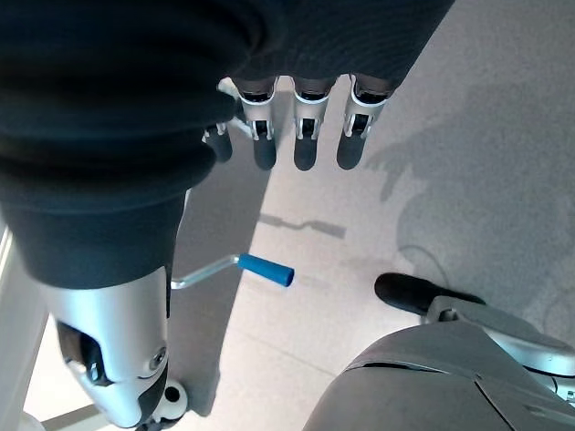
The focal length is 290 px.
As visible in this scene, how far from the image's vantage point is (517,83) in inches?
21.79

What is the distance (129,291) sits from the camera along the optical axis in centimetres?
7.8

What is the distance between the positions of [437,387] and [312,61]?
13.8 cm

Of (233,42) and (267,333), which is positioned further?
(267,333)

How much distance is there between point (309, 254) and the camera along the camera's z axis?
2.095 feet

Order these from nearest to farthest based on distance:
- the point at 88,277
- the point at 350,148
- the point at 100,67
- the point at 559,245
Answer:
the point at 100,67 < the point at 88,277 < the point at 350,148 < the point at 559,245

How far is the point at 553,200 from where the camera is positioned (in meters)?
0.518

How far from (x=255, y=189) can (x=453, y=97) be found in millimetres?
432

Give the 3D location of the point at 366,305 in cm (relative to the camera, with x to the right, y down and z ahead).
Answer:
(16.5, 19.0, 60.4)

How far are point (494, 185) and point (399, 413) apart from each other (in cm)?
57.8

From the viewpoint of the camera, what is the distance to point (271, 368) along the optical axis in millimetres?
650

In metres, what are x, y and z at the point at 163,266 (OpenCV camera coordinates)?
(-0.040, 0.016, 0.091)

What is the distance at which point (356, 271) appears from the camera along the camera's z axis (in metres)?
0.613

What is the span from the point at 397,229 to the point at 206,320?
49.1cm

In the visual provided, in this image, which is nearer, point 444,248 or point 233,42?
point 233,42

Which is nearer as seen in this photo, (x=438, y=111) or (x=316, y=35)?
(x=316, y=35)

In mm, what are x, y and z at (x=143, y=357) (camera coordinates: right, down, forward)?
(-52, 52, 100)

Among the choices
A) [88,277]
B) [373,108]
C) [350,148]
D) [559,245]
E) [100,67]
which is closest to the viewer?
[100,67]

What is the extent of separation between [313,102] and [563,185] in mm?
579

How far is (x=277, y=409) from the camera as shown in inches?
25.15

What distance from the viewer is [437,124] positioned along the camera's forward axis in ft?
1.915

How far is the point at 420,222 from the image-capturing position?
58.5 centimetres

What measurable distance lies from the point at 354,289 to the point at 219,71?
0.601 m
